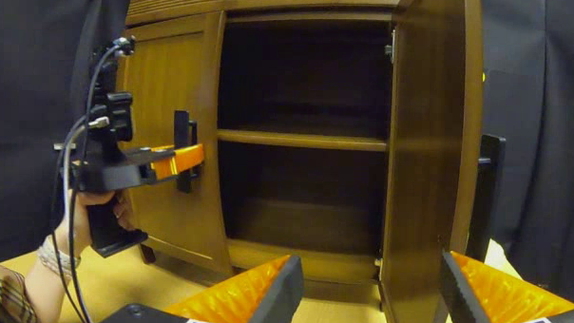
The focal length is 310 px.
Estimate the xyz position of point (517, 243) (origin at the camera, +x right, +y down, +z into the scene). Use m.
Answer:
(0.854, 0.411, 0.902)

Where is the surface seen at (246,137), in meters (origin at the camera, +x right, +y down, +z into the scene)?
(-0.066, -0.042, 0.487)

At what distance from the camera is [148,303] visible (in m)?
0.533

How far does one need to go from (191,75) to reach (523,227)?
1.201 m

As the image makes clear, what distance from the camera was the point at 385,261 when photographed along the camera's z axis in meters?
0.418

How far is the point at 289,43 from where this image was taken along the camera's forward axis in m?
0.702

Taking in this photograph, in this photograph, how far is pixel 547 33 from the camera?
0.681m

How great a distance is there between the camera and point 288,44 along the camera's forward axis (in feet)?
2.312

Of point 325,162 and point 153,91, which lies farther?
point 325,162

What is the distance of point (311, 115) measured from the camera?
2.395ft

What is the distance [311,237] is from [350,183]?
0.697ft

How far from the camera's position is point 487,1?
28.72 inches

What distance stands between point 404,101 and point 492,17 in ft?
2.793

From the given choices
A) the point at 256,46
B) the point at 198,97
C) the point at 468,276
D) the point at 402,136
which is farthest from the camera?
the point at 256,46

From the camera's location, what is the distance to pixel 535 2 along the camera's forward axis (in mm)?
668

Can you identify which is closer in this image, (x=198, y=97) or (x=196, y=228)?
(x=198, y=97)

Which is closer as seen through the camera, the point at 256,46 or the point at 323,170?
the point at 256,46

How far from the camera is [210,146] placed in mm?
503

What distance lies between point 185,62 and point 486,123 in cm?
91.3

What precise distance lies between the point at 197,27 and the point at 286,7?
16.6 centimetres

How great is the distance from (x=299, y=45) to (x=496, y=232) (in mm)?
1027

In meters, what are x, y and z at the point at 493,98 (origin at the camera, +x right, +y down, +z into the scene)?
(0.674, -0.225, 0.814)

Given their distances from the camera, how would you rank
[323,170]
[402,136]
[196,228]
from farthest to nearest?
[323,170]
[196,228]
[402,136]
